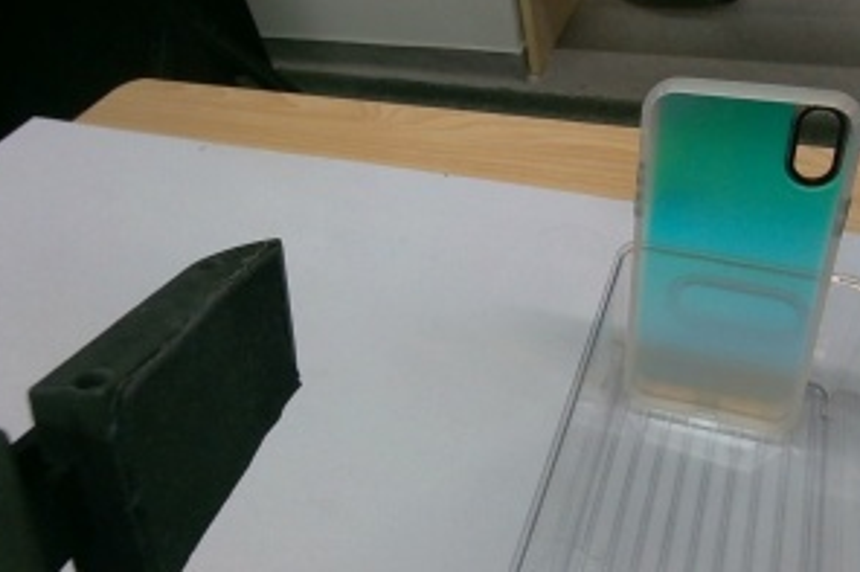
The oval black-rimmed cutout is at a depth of 8.7 in.
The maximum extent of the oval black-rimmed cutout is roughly 1.1 in.
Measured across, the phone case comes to 2.8 in.
